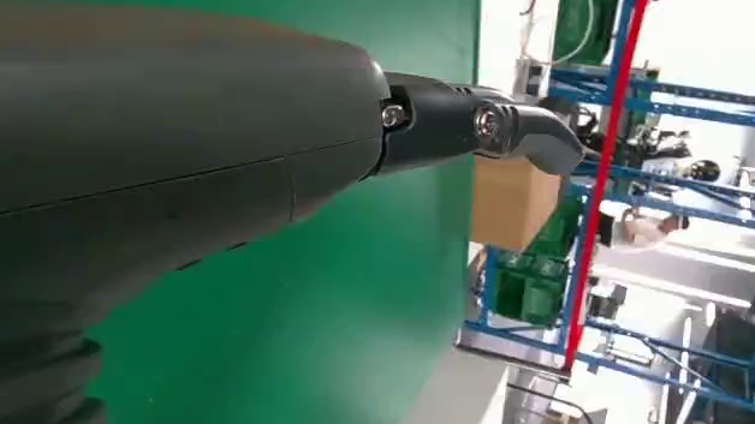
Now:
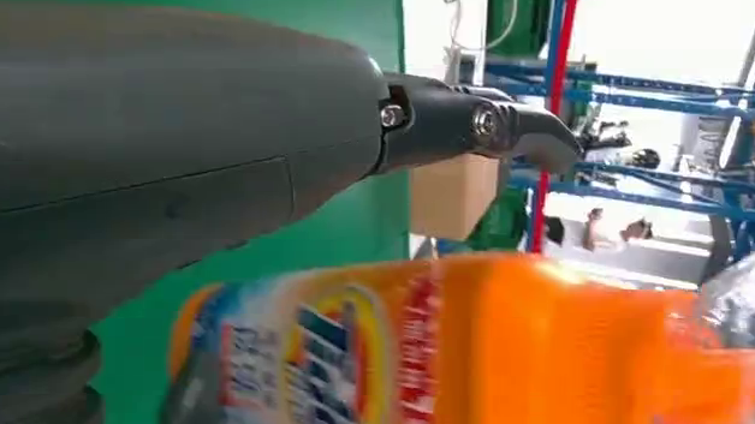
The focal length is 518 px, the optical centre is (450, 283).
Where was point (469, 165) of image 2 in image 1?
[532, 177]
